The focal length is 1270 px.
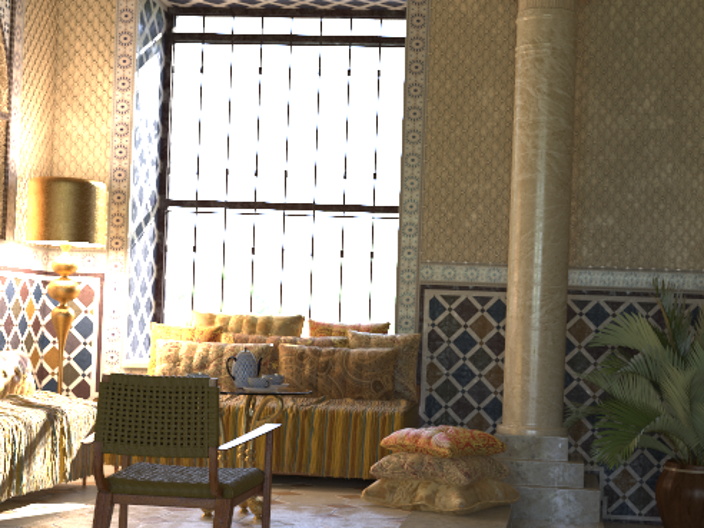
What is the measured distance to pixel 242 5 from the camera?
14.2 meters

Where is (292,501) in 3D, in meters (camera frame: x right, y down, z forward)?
(-0.50, 1.99, 10.62)

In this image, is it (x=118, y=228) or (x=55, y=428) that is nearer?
(x=55, y=428)

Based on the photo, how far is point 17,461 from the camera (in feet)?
31.5

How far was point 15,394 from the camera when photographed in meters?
10.9

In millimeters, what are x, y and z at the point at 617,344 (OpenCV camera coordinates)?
(2445, 737, 11517)

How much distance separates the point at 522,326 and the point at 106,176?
4.70 metres

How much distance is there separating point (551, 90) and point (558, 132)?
39cm

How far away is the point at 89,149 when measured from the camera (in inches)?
531

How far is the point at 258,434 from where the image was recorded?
22.8 feet

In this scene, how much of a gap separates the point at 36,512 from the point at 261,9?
22.0ft

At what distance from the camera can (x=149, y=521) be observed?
9376 millimetres

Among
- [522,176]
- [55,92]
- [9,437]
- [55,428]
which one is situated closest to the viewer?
[9,437]

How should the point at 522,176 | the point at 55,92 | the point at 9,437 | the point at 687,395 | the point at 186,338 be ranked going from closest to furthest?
the point at 9,437
the point at 687,395
the point at 522,176
the point at 186,338
the point at 55,92

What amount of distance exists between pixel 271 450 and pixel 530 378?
495 cm

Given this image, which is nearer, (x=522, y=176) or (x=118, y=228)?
(x=522, y=176)

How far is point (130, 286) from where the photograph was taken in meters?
13.5

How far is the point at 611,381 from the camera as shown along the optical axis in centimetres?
1111

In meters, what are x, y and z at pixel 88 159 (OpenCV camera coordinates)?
(-2.73, -1.08, 13.47)

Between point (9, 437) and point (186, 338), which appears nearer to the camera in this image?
point (9, 437)

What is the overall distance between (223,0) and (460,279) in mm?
4093

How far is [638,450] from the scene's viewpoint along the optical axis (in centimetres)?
1239

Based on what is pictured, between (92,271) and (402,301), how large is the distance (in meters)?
3.26
